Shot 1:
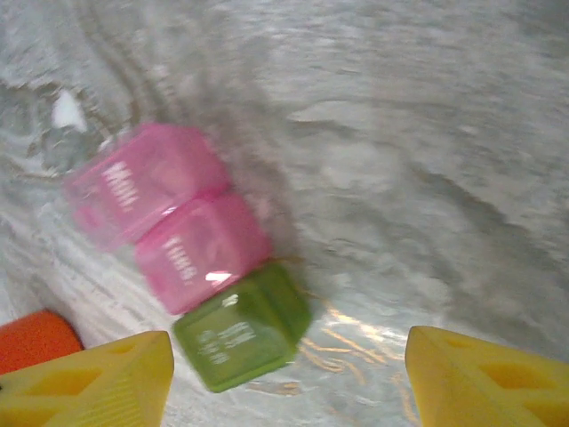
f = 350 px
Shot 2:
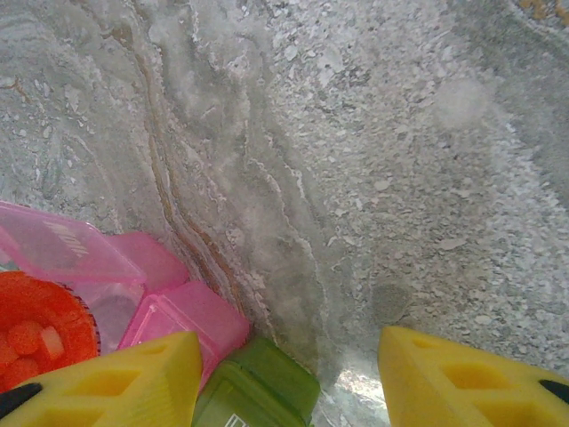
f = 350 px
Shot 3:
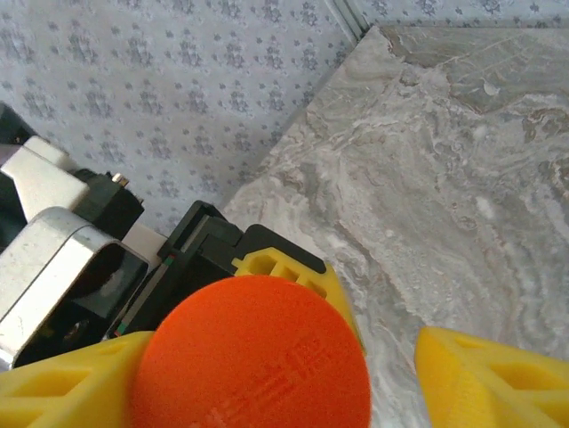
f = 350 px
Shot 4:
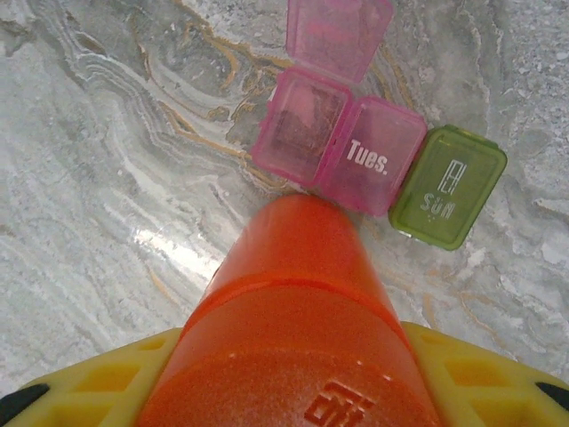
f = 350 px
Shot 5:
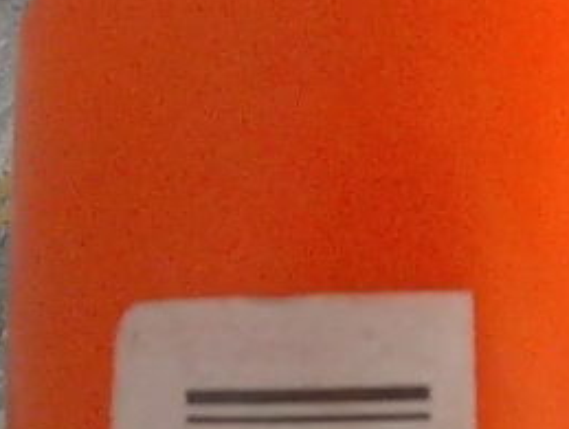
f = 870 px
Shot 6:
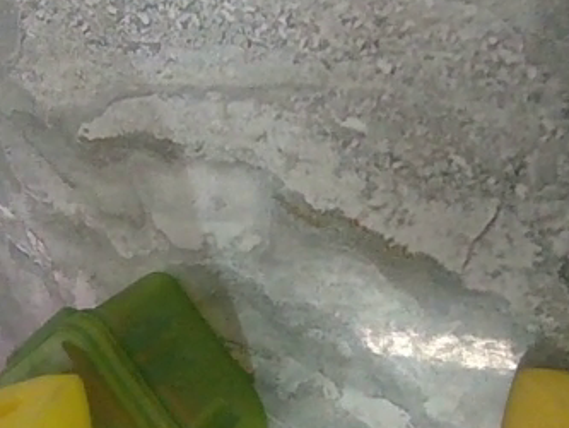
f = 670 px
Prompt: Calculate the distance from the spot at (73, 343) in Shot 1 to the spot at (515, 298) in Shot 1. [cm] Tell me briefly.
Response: Around 20.1 cm.

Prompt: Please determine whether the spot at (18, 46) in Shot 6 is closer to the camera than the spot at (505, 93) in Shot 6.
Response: no

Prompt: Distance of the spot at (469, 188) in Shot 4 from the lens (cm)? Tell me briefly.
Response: Looks like 12.2 cm.

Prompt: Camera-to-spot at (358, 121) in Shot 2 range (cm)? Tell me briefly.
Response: The depth is 9.4 cm.

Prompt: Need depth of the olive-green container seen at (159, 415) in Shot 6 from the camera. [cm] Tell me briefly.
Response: 10.0 cm from the camera.

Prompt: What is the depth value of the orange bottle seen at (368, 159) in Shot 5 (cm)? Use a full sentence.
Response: The camera is 5.4 cm from the orange bottle seen at (368, 159) in Shot 5.

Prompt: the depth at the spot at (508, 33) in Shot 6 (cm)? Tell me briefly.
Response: About 7.9 cm from the camera.

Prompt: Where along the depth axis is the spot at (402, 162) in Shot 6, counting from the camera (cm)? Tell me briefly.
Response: It's 9.1 cm away.

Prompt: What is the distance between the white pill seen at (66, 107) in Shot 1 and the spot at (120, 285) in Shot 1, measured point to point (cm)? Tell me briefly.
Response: ~8.4 cm

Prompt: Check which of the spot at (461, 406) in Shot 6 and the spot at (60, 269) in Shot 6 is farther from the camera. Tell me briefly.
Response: The spot at (60, 269) in Shot 6, it's more distant.

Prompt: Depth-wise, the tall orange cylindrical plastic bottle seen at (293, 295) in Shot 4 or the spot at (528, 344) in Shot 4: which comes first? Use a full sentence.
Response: The tall orange cylindrical plastic bottle seen at (293, 295) in Shot 4 is nearer the lens.

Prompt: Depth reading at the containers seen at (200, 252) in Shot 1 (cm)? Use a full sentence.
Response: The containers seen at (200, 252) in Shot 1 sits about 10.9 cm away.

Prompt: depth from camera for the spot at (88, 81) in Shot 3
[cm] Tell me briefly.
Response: It's about 58.1 cm away.

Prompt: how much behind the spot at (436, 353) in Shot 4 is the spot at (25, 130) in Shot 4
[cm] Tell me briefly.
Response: 9.3 cm, approximately.

